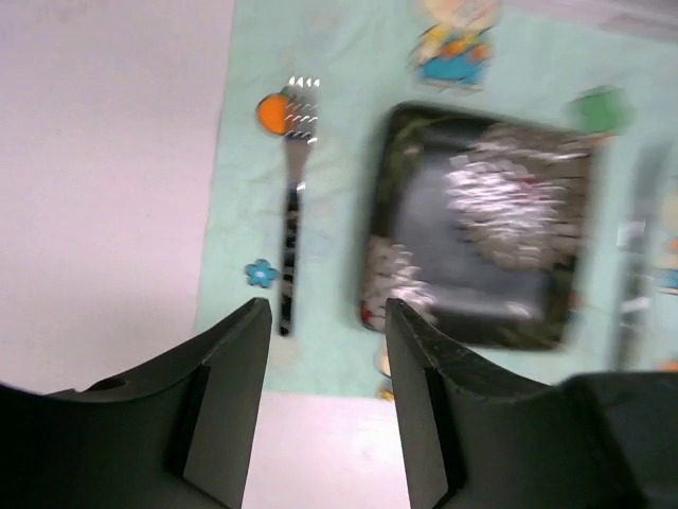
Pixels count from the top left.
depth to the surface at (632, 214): 43.3 cm
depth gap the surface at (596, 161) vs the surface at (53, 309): 6.6 cm
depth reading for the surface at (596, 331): 42.6 cm
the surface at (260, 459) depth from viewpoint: 37.9 cm
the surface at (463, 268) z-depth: 39.8 cm
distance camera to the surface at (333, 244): 38.9 cm
